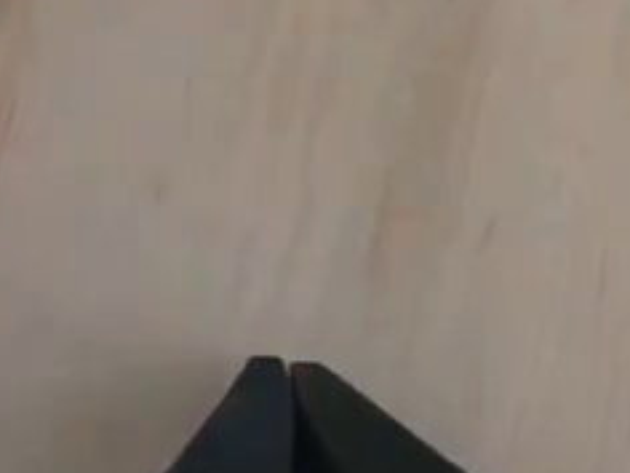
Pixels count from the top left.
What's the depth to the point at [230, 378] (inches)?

That's 4.1in.

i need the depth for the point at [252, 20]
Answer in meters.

About 0.115m from the camera.

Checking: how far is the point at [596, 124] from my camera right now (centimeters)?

It's 11.9cm away.

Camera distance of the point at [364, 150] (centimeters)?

The point at [364, 150] sits about 11.3cm away.

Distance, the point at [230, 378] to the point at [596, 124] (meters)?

Estimated: 0.058m.

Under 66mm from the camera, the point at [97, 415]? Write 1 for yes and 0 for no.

0

